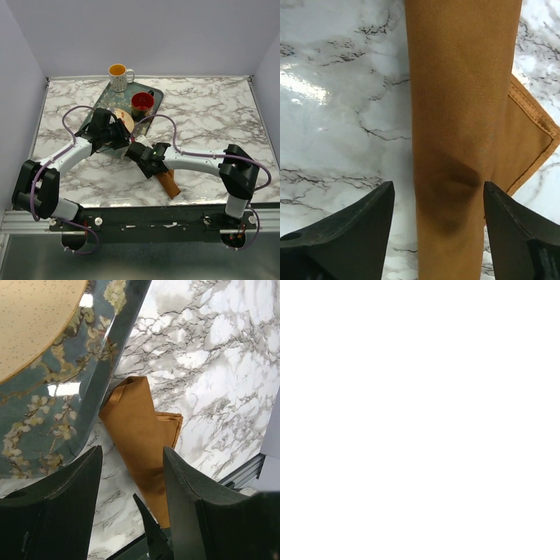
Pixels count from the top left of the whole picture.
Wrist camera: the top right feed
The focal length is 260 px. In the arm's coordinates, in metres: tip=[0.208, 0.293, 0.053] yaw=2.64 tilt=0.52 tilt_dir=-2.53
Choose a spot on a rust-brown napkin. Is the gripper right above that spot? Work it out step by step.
Rust-brown napkin: pixel (459, 94)
Where the gripper would land: (435, 181)
Offset right in the picture ≈ 0.013 m
Offset up in the picture ≈ 0.053 m
Picture right, in the arm's axes = (cos(yaw), sin(yaw)) = (cos(2.64), sin(2.64)) = (-0.877, 0.481)
Picture up, in the arm's axes = (-sin(yaw), cos(yaw)) = (-0.481, -0.877)
Move = offset right * picture right + offset up * picture up = 0.013 * (-0.877, 0.481) + 0.053 * (-0.481, -0.877) = (-0.037, -0.040) m
Goal = tip + move = (0.208, 0.293) + (-0.037, -0.040) = (0.171, 0.253) m
Length of the move = sqrt((-0.037)^2 + (-0.040)^2) = 0.054 m
Lined up (within 0.02 m)? 0.054 >= 0.02, so no
